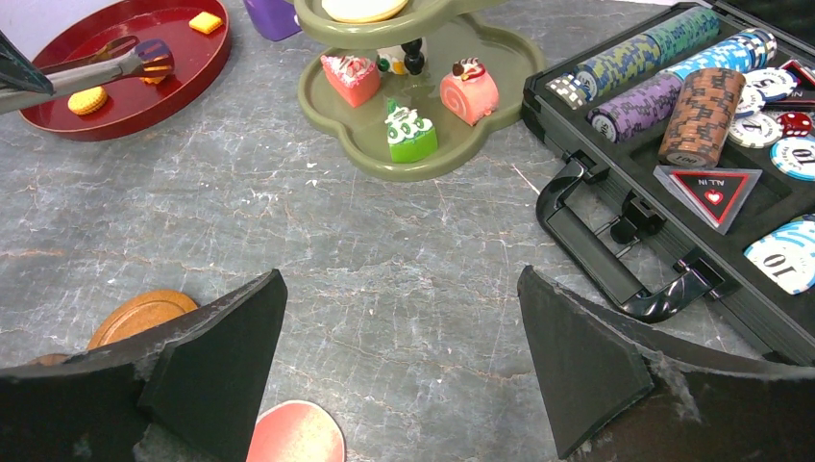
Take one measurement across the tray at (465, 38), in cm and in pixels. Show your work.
Physical size ≈ 24.5 cm
Opposite edges: (325, 131), (540, 69)
Size in pixels = √((540 - 325)² + (131 - 69)²) = 224 px
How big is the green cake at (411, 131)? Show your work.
Physical size ≈ 5.1 cm
Opposite edges: (408, 108), (415, 160)
Size in pixels = √((415 - 408)² + (160 - 108)²) = 52 px
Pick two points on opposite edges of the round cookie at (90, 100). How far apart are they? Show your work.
Physical size ≈ 5.0 cm
Opposite edges: (68, 107), (107, 96)
Size in pixels = √((107 - 68)² + (107 - 96)²) = 41 px
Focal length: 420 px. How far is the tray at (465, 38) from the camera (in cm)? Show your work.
Depth = focal length · physical size / size in pixels = 420 · 24.5 / 224 = 45.9 cm
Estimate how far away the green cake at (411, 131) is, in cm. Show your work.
Depth = focal length · physical size / size in pixels = 420 · 5.1 / 52 = 41.2 cm
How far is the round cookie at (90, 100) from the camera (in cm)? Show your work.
Depth = focal length · physical size / size in pixels = 420 · 5.0 / 41 = 51.2 cm
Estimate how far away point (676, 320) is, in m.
0.31
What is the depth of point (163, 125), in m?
0.52
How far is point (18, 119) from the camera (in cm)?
57.0
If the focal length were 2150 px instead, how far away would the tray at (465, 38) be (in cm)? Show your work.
Depth = focal length · physical size / size in pixels = 2150 · 24.5 / 224 = 235.2 cm
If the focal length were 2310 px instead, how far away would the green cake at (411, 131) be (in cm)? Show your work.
Depth = focal length · physical size / size in pixels = 2310 · 5.1 / 52 = 226.6 cm
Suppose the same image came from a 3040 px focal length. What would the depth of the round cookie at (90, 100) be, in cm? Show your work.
Depth = focal length · physical size / size in pixels = 3040 · 5.0 / 41 = 370.7 cm
